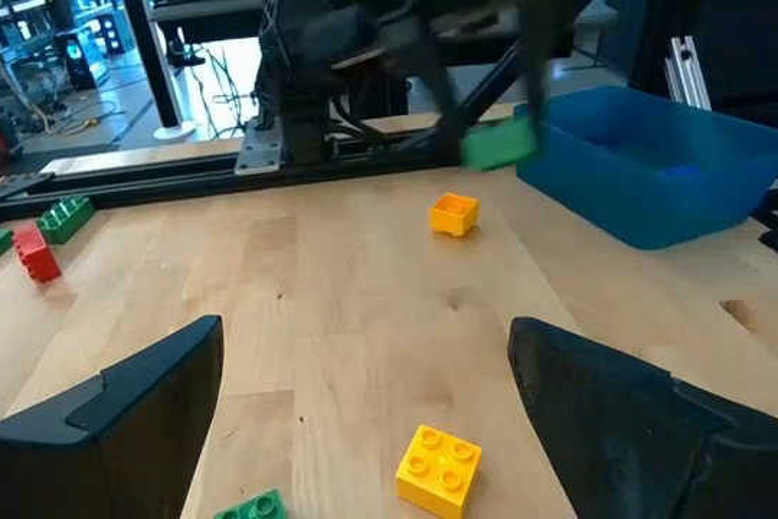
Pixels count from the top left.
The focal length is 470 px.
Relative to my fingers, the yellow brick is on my right.
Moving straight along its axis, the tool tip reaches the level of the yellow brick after 8 cm.
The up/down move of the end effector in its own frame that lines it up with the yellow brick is 11 cm down.
